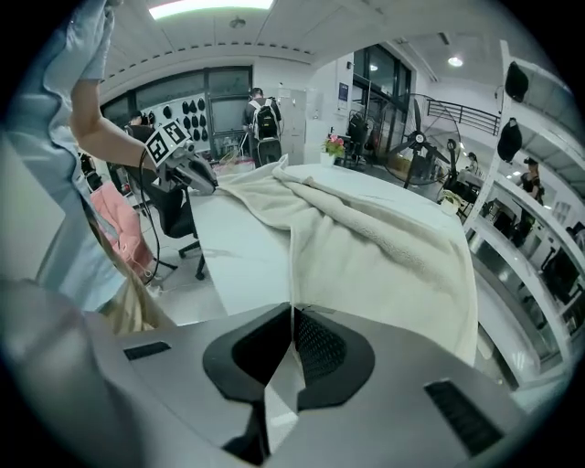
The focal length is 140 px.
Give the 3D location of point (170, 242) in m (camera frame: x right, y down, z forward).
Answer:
(-1.355, 0.061, 1.227)

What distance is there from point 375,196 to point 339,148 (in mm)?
355

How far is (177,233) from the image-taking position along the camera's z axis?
2.437 ft

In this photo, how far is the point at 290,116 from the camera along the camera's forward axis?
208.9 cm

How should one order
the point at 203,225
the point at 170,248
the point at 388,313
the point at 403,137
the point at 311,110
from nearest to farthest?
the point at 388,313, the point at 203,225, the point at 170,248, the point at 311,110, the point at 403,137

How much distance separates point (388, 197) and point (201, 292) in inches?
47.28

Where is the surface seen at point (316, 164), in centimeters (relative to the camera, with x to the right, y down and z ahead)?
(12.2, -37.8, 67.1)

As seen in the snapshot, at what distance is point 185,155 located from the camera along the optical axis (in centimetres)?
24.7

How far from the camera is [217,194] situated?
31.9 cm

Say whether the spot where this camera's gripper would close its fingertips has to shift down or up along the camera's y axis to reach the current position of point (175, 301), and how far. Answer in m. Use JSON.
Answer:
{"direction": "down", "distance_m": 0.423}

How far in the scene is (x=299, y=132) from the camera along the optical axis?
232.6 cm

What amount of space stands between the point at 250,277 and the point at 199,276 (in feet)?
3.503

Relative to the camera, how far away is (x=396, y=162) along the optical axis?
4.089 meters

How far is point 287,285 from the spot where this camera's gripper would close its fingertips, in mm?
33

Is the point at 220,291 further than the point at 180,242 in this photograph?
No

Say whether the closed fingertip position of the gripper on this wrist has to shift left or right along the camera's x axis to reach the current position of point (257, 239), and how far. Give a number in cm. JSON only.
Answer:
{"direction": "left", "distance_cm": 4.4}

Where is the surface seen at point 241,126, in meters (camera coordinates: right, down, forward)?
(-1.120, -2.400, 2.425)

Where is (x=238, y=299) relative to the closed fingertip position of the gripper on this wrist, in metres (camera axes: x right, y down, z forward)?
(-0.046, 0.007, 0.014)

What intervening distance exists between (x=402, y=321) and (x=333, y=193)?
265 millimetres

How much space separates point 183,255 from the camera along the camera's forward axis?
3.561ft

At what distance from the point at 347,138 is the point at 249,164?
2.412 m

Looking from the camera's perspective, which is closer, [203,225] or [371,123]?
[203,225]

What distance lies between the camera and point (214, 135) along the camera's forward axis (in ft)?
7.541

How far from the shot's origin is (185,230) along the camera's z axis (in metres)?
0.753

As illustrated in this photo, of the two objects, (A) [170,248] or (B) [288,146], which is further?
(B) [288,146]

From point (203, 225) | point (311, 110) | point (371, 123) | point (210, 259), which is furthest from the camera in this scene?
point (371, 123)

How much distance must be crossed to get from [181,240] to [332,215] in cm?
163.7
